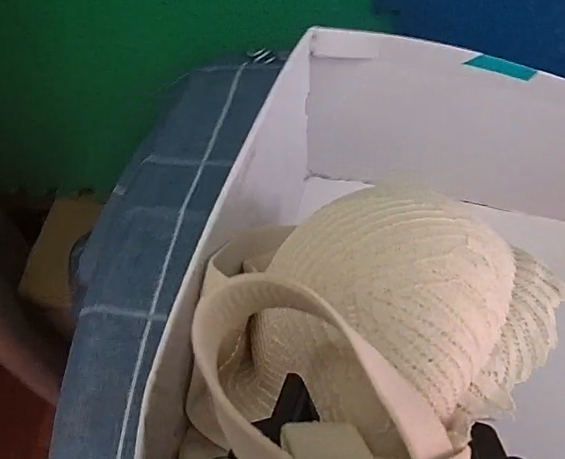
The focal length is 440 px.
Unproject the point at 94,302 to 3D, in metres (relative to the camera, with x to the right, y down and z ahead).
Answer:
(-0.118, 0.042, 0.252)

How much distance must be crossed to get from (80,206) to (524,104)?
25.61 inches

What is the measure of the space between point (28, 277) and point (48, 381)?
15.3cm

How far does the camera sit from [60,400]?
0.22 m

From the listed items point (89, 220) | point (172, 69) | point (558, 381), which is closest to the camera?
point (558, 381)

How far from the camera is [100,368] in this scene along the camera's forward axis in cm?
22.7

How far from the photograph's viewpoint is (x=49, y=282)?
0.57m

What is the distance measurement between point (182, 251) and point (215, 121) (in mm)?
128

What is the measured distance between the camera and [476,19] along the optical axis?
336mm

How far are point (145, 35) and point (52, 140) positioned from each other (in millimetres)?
252

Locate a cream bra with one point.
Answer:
(394, 319)

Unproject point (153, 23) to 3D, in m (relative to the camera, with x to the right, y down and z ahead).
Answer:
(-0.143, -0.214, 0.412)

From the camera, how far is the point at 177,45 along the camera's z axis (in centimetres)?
43.2

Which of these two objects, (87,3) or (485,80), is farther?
(87,3)

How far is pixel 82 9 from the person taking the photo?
1.313ft

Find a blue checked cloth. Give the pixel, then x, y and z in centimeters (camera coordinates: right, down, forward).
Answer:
(145, 290), at (-8.4, 3.5, 25.7)

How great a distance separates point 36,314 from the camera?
0.57 meters

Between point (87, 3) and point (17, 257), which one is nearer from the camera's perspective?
point (87, 3)

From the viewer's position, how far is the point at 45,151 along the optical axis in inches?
23.37
